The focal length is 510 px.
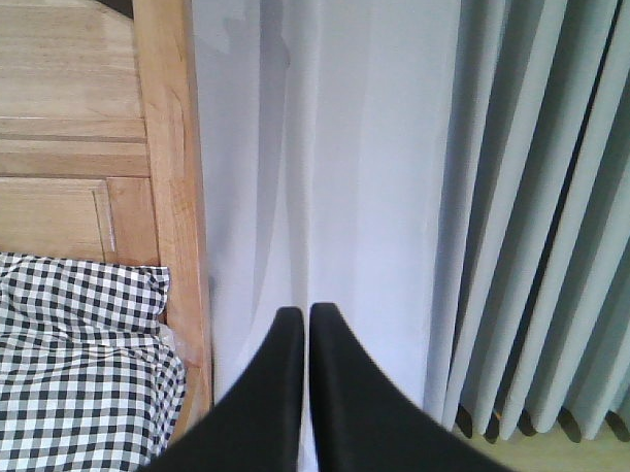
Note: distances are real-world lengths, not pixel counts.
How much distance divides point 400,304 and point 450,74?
1.326ft

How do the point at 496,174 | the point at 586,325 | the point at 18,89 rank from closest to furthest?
the point at 18,89, the point at 496,174, the point at 586,325

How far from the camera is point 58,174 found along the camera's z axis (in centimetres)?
72.9

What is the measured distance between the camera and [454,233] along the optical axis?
3.259 ft

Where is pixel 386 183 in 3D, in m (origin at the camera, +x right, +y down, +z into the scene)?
(0.119, -0.087, 0.855)

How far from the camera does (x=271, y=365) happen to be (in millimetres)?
90

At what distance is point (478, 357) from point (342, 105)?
71.5 centimetres

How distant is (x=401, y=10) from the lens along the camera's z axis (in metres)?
0.755

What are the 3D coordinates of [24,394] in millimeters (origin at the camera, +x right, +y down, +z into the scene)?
(-338, 184, 601)

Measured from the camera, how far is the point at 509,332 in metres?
1.122

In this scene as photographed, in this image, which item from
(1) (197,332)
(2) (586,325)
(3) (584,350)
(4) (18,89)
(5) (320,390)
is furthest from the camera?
(3) (584,350)

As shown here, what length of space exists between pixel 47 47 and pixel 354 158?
46.5cm

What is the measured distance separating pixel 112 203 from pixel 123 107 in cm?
14.8

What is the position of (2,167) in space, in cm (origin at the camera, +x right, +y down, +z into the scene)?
(-44.5, -9.8, 72.0)

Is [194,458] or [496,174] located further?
[496,174]

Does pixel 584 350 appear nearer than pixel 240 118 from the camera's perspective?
No

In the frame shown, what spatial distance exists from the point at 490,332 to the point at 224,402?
1.169 meters

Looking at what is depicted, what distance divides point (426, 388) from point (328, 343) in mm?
1158

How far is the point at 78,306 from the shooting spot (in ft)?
2.452

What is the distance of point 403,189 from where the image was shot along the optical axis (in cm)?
85.6

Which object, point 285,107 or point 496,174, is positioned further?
point 496,174

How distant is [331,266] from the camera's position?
88.0cm

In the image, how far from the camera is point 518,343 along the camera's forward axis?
3.788 ft
